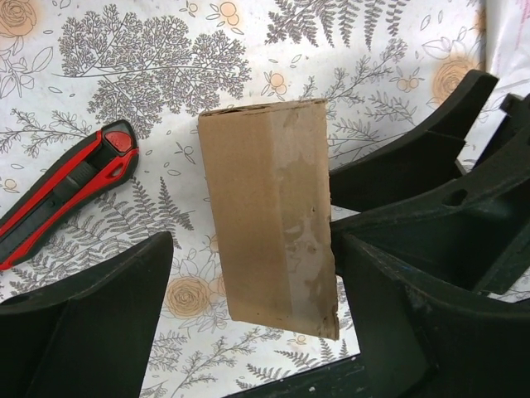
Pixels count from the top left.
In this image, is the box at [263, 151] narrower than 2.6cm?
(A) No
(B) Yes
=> (A) No
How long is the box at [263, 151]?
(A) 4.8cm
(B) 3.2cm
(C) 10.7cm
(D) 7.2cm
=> (C) 10.7cm
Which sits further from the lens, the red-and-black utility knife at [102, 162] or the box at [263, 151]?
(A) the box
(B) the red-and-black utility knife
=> (B) the red-and-black utility knife
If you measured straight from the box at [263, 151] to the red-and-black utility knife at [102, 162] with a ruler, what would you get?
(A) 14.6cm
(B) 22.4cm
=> (A) 14.6cm
